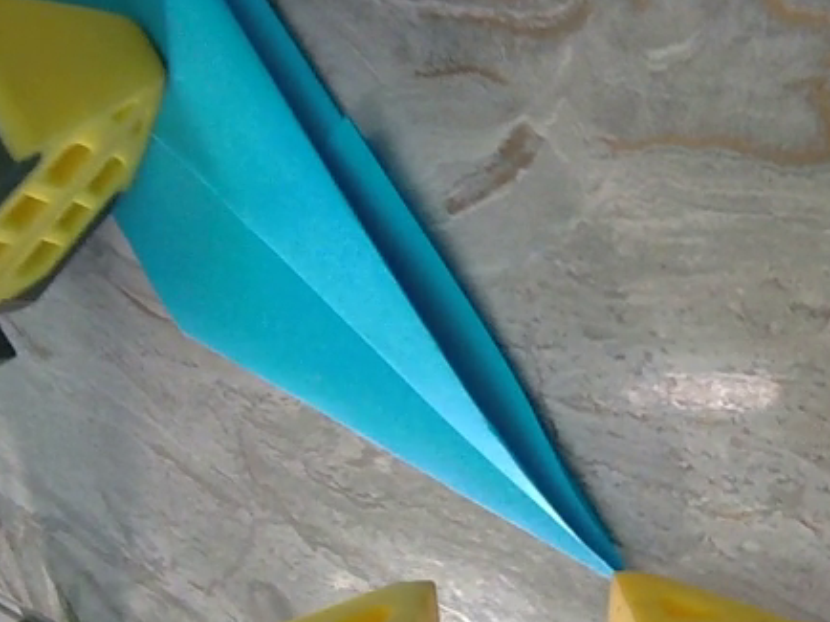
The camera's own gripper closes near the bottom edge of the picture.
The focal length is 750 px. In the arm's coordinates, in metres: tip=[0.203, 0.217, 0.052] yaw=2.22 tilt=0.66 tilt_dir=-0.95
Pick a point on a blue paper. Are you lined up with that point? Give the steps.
Blue paper: at (393, 324)
Spot straight below the gripper: (672, 464)
Offset right in the image ~ -0.058 m
Offset up in the image ~ 0.013 m
Image right, in the arm's axes = (cos(yaw), sin(yaw)) = (cos(2.22), sin(2.22)) = (-0.605, 0.797)
Image up, in the arm's axes = (-sin(yaw), cos(yaw)) = (-0.797, -0.605)
Move = offset right * image right + offset up * image up = -0.058 * (-0.605, 0.797) + 0.013 * (-0.797, -0.605) = (0.025, -0.054) m
Goal = tip + move = (0.203, 0.217) + (0.025, -0.054) = (0.228, 0.163) m
Distance to move = sqrt(0.025**2 + (-0.054)**2) = 0.060 m
Lined up (within 0.02 m)? 0.060 >= 0.02, so no
